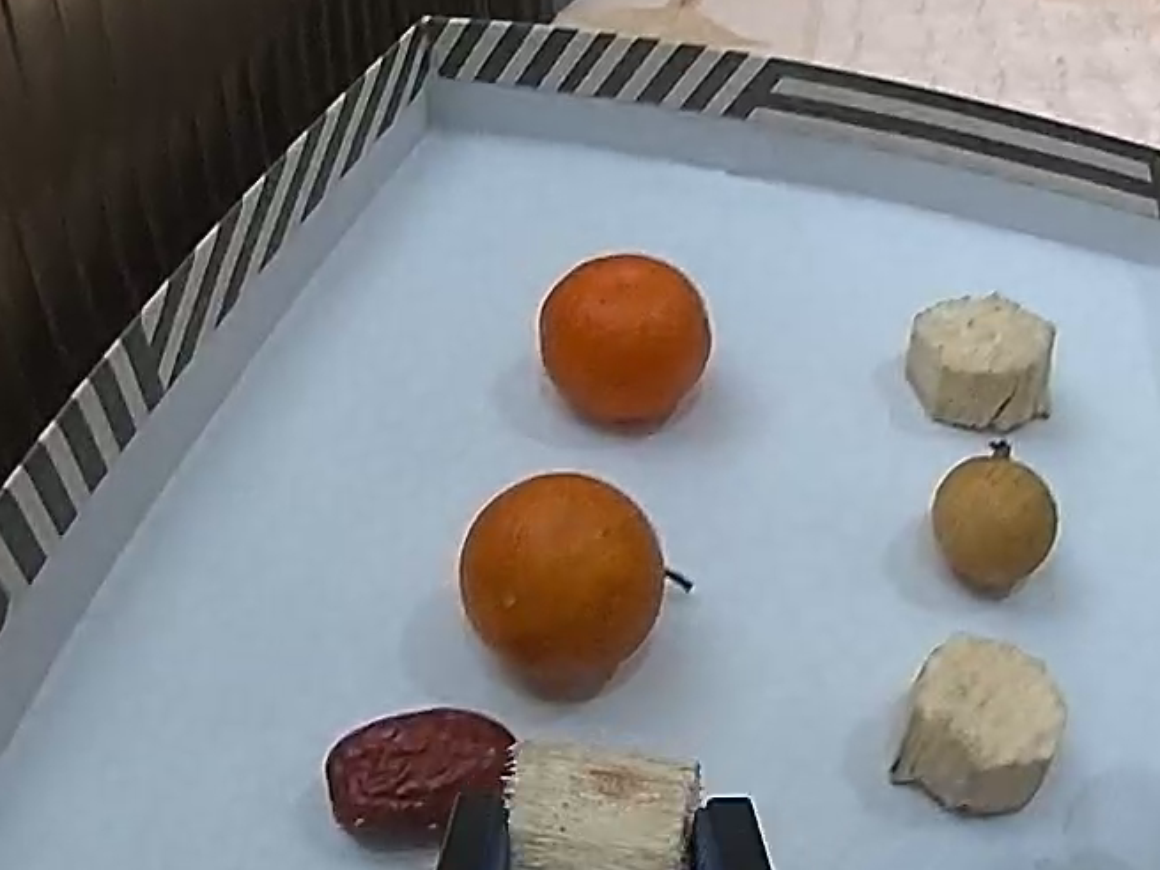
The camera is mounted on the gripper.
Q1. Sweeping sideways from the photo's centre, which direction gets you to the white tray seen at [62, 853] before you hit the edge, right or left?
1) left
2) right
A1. 1

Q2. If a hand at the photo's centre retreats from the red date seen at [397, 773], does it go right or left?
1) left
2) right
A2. 2

